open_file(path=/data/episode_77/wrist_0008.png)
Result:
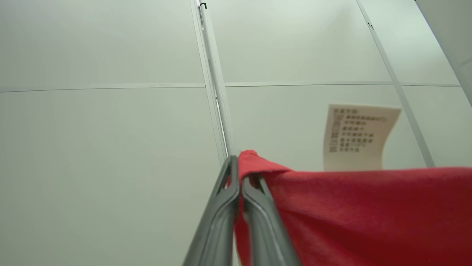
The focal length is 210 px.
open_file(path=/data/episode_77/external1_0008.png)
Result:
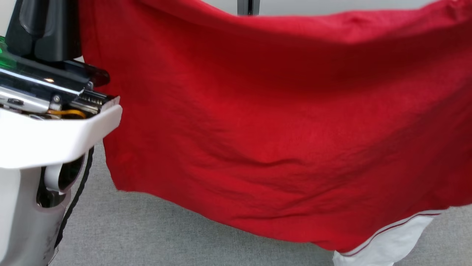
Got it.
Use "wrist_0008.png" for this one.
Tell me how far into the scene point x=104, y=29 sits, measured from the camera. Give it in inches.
30.1 inches.

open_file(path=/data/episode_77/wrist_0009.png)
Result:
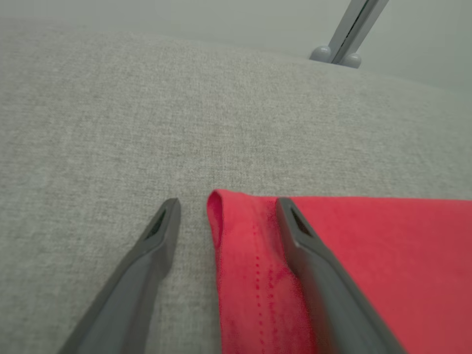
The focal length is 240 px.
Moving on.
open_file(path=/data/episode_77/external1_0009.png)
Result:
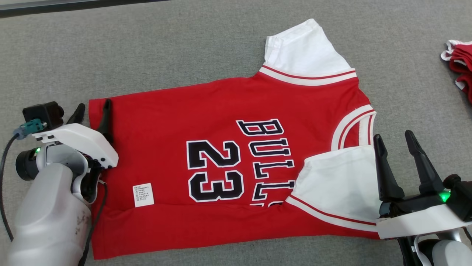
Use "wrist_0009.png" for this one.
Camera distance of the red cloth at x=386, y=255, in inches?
3.9 inches.

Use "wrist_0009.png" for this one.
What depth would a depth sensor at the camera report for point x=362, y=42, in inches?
19.8 inches.

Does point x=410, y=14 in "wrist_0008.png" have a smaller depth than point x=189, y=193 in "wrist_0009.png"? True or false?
False.

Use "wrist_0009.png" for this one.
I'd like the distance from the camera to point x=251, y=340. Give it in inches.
2.8 inches.

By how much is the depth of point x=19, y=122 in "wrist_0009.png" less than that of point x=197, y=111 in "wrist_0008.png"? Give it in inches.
25.5 inches.

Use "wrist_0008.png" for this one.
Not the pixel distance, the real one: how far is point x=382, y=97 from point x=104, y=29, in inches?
50.7 inches.

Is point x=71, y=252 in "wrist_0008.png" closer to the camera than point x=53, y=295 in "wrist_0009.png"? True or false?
False.

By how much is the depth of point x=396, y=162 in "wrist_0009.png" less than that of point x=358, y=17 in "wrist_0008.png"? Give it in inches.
43.4 inches.

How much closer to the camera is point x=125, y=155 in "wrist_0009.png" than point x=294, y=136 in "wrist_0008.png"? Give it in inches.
28.1 inches.

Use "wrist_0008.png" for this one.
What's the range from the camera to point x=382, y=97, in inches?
41.3 inches.

